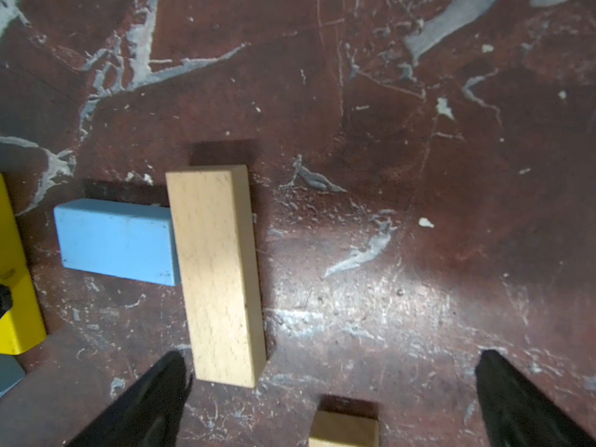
the light-blue block near (116, 239) left-right offset from the gripper axis: Left: 94 millimeters
the light-blue block near (116, 239) forward distance from tips along the gripper's pointing direction: 50 millimeters
